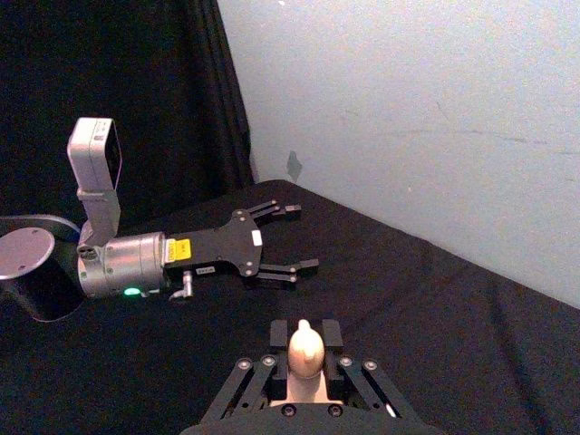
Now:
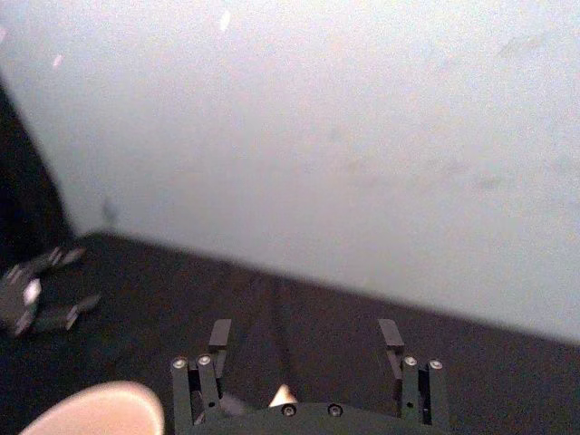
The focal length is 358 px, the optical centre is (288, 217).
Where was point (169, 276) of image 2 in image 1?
[357, 245]
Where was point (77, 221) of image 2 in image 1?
[260, 170]
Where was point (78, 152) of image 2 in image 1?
[277, 102]
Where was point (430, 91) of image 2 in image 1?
out of view
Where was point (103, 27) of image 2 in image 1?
out of view
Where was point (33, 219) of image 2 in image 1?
[225, 162]
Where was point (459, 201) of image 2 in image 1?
out of view
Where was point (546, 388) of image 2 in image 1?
out of view
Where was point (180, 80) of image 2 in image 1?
[427, 24]
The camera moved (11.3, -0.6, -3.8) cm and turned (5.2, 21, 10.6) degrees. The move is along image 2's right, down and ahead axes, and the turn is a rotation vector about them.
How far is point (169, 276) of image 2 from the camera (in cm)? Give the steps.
In image 1: (357, 245)
Lens distortion: small
With the camera's turn undone = (357, 245) rotated by (-5.2, -21, -10.6) degrees = (232, 277)
Disparity in x = 232 − 169 = 63 px
Pixels from centre = 232 − 288 = -56 px
Depth = (focal length × move right − pixels from centre × move ahead) / disparity = (358 × 11.3 − (-56) × (-3.8)) / 63 = (4045.4 − 212.8) / 63 = 3832.6 / 63 = 60.8 cm
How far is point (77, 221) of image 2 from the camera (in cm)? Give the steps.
In image 1: (260, 170)
Lens distortion: small
With the camera's turn undone = (260, 170) rotated by (-5.2, -21, -10.6) degrees = (113, 219)
Disparity in x = 113 − 77 = 36 px
Pixels from centre = 113 − 288 = -175 px
Depth = (focal length × move right − pixels from centre × move ahead) / disparity = (358 × 11.3 − (-175) × (-3.8)) / 36 = (4045.4 − 665) / 36 = 3380.4 / 36 = 93.9 cm
